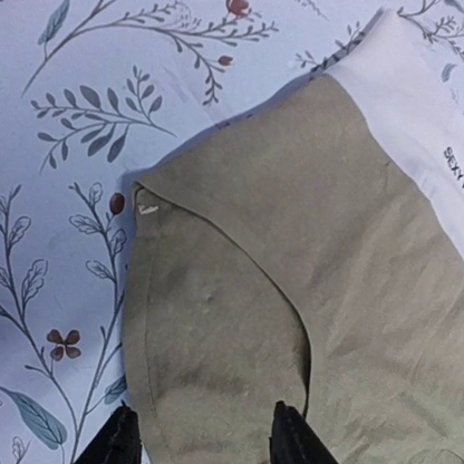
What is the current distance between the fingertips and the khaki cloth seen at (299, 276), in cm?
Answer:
about 8.4 cm
